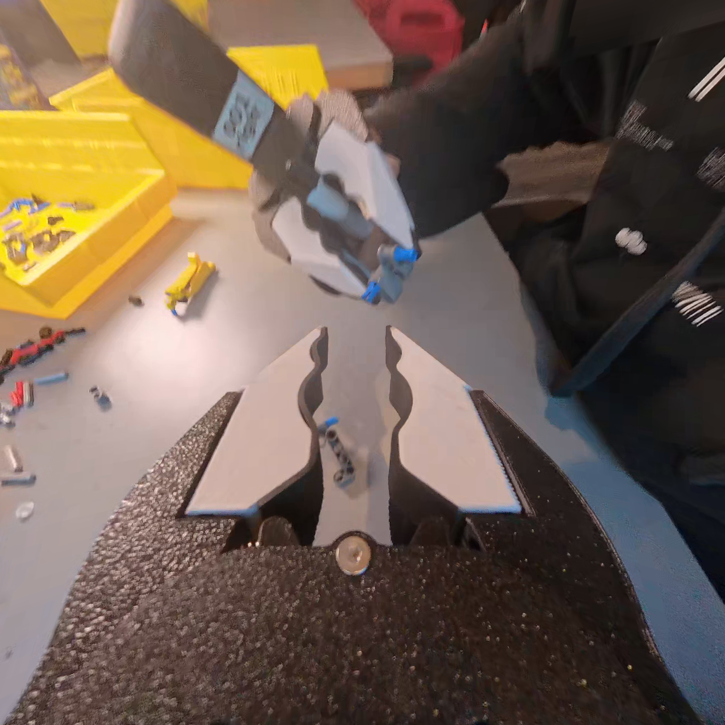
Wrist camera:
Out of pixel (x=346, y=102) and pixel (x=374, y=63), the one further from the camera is pixel (x=374, y=63).
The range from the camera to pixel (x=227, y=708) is 1.5 in.
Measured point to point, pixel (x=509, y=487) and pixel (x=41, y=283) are 14.8 in apart.
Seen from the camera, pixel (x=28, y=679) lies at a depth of 6.0 in.
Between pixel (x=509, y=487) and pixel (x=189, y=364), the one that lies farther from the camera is pixel (x=189, y=364).
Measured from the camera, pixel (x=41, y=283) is 10.2 in away.
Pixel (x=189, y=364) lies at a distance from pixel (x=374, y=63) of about 23.8 in.
